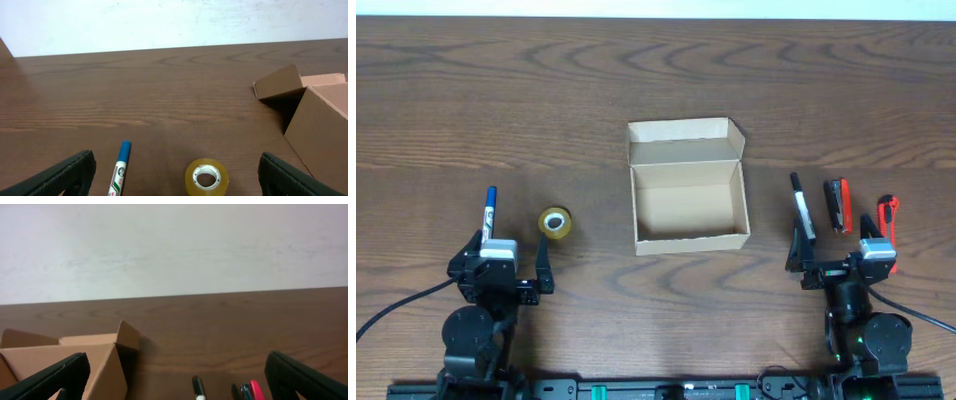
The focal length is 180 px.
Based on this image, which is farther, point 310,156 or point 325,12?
point 325,12

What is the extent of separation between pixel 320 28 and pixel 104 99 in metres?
0.690

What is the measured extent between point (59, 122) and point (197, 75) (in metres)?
0.328

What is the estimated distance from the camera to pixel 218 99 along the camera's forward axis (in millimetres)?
377

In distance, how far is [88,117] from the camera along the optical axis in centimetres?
35.7

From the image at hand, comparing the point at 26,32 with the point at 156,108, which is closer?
the point at 156,108

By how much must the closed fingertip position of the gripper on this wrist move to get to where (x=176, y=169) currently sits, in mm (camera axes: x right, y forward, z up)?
(3, 163, -70)

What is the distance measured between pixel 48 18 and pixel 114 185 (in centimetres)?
56.8

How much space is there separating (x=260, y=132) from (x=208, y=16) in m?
0.391

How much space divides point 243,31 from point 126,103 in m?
0.436

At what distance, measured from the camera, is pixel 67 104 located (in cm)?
39.4

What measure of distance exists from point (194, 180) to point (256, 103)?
0.217 m

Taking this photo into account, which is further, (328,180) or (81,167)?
(328,180)

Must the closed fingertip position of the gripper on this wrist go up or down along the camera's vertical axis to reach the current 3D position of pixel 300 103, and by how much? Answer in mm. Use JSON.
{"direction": "up", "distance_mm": 26}

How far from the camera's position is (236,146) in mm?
284

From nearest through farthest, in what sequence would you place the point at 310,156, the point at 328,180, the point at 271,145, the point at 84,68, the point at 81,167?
the point at 81,167 → the point at 328,180 → the point at 310,156 → the point at 271,145 → the point at 84,68

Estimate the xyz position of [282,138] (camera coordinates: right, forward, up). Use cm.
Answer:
(17.7, 29.0, -6.6)

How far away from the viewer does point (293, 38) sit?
58.4 centimetres

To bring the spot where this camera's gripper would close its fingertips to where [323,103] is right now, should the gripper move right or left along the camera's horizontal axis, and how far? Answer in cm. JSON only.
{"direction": "right", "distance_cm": 17.8}

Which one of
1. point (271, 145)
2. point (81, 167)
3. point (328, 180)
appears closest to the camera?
point (81, 167)

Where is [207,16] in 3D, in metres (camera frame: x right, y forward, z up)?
(0.098, 0.538, 0.250)

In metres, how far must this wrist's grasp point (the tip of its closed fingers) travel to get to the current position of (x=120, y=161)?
0.188

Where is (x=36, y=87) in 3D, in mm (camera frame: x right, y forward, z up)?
(-362, 457, 29)

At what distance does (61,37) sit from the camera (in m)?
0.575

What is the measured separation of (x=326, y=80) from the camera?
350 mm

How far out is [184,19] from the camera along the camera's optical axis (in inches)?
21.36

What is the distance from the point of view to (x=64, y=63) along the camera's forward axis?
0.564 metres
